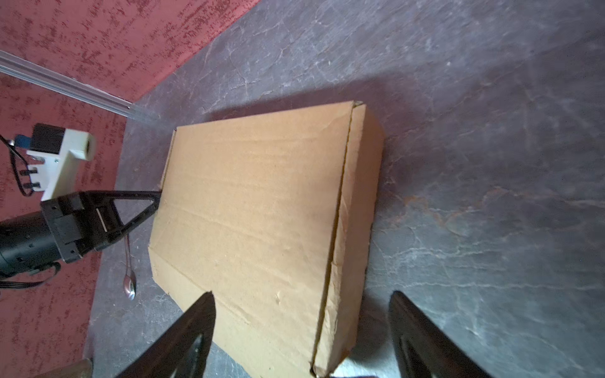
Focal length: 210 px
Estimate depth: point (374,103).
Estimated at 191 mm.
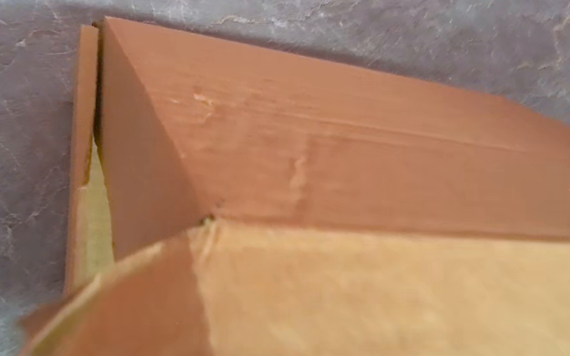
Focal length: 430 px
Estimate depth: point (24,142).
Estimated at 199 mm.
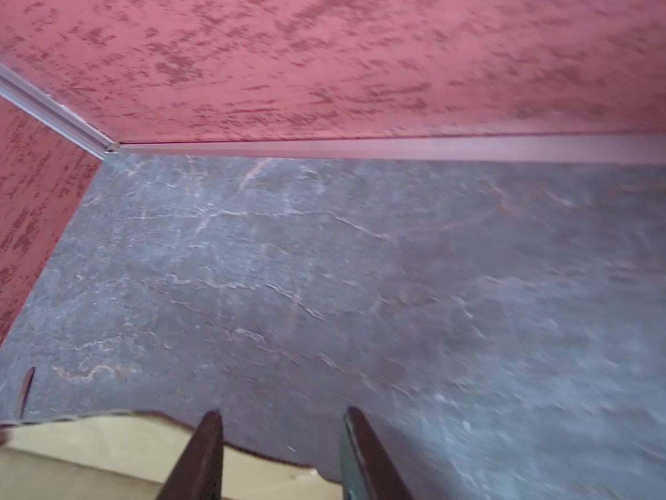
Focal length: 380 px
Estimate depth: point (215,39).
Estimated at 290 mm.
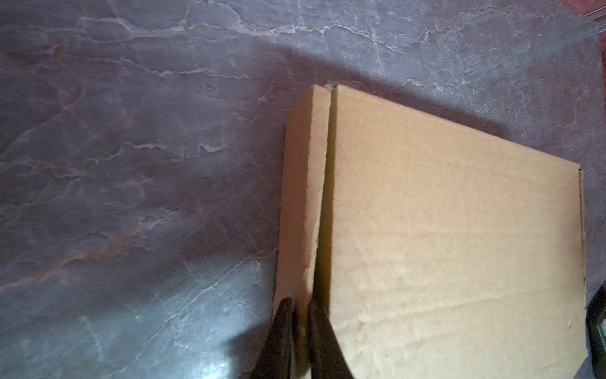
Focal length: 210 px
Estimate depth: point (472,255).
Estimated at 139 mm.
